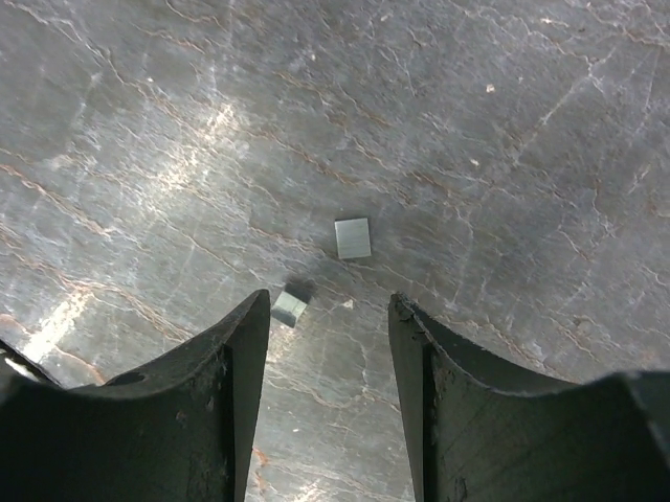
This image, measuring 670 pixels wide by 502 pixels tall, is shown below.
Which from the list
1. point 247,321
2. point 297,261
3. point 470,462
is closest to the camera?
point 470,462

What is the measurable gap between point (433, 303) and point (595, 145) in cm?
8.3

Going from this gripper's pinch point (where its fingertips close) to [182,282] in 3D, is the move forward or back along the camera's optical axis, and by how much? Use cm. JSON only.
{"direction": "forward", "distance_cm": 2.1}

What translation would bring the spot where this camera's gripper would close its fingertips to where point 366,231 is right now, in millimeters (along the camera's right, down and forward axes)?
(15, -25, 6)

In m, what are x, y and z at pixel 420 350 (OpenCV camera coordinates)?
(0.021, 0.023, 0.098)

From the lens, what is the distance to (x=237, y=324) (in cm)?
10.9

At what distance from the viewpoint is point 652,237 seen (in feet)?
0.511

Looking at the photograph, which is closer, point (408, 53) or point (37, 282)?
point (408, 53)

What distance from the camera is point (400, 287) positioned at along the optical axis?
0.545ft

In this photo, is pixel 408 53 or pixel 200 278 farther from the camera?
pixel 200 278

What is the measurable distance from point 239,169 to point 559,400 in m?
0.138

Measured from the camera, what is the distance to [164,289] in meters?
0.172

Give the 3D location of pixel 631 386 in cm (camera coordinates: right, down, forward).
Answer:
(2.5, 1.1, 3.4)

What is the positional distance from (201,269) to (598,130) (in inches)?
6.30

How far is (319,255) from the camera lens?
0.164 meters

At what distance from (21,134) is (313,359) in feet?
0.481

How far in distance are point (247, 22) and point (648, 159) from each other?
0.502 ft

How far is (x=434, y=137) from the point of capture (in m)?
0.150

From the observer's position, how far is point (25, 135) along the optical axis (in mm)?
158

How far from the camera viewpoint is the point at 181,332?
177mm

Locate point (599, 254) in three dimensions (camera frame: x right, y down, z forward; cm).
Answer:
(10.4, 0.1, 15.9)

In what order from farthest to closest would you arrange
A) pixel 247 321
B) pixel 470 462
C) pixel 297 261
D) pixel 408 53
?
pixel 297 261, pixel 408 53, pixel 247 321, pixel 470 462

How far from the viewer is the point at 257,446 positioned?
0.190 metres

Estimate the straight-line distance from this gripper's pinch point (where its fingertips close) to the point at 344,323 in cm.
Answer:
2.6

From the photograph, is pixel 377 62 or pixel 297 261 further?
pixel 297 261

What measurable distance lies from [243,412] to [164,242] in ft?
0.289

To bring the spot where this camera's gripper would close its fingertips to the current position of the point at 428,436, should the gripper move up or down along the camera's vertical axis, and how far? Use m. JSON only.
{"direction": "down", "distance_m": 0.023}
